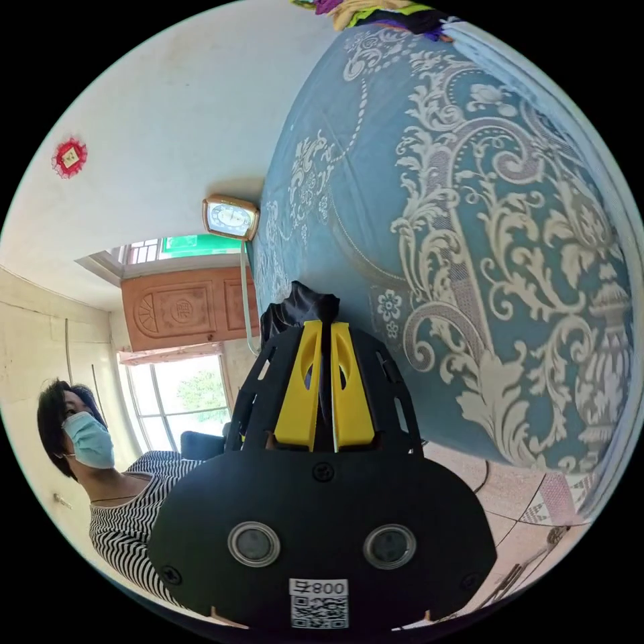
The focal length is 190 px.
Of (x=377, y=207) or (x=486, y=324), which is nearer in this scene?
(x=486, y=324)

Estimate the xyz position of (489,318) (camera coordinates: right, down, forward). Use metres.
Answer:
(0.120, -0.008, 0.103)

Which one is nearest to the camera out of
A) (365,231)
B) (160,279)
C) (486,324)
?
(486,324)

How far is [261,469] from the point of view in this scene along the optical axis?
0.044 metres

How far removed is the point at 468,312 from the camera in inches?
4.67

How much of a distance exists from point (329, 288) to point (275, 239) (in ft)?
1.468

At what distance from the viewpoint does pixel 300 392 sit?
75mm

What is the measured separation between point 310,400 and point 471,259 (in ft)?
0.480

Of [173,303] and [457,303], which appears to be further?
[173,303]

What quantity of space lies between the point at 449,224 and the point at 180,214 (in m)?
1.254

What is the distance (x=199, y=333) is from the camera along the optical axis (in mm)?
1846

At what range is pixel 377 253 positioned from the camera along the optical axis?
0.205 metres

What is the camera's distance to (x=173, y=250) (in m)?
2.129

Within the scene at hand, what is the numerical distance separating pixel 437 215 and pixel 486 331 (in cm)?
10.2

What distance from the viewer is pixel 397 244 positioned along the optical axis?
176 millimetres

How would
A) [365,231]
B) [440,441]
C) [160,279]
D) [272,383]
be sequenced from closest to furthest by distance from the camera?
[272,383] < [440,441] < [365,231] < [160,279]

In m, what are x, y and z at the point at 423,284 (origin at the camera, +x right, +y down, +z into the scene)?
(0.094, -0.042, 0.156)

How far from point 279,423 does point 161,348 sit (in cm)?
240.3

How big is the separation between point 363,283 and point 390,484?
224 mm

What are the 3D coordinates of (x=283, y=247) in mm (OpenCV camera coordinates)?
(-119, -260, 555)

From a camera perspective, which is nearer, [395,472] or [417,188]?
[395,472]

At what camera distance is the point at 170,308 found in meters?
1.628

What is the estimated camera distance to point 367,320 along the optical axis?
0.235m
